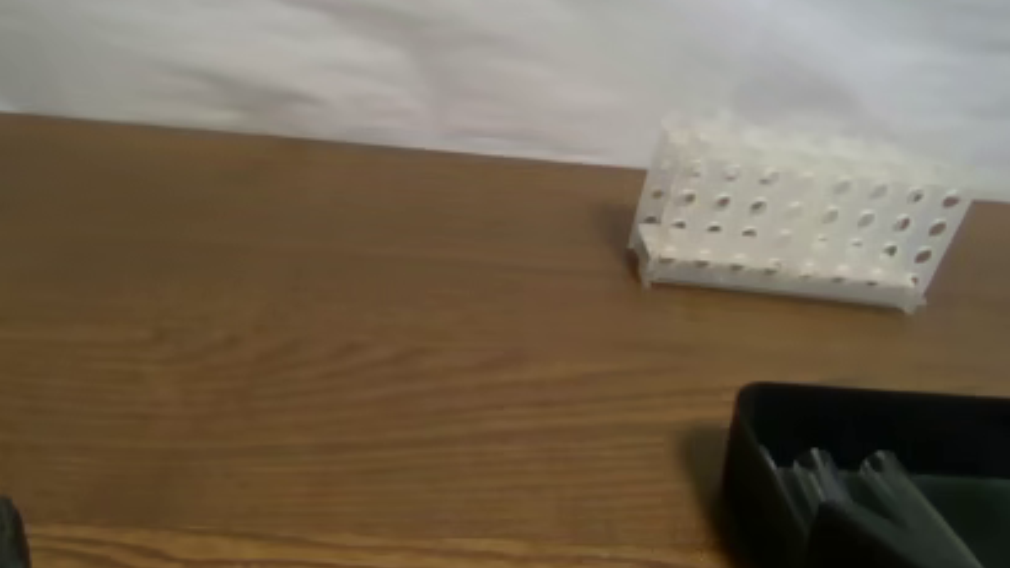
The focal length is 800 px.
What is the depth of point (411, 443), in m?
0.351
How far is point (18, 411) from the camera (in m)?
0.342
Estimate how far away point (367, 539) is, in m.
0.305
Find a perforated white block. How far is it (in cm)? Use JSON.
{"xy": [777, 215], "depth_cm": 46.7}
